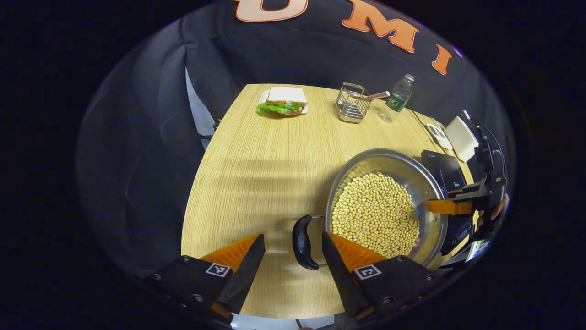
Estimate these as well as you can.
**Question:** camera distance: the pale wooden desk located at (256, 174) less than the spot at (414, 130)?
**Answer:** Yep

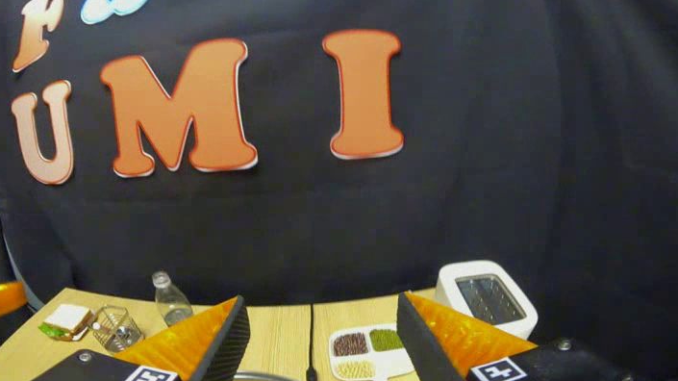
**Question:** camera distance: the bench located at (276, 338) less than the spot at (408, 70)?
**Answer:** Nope

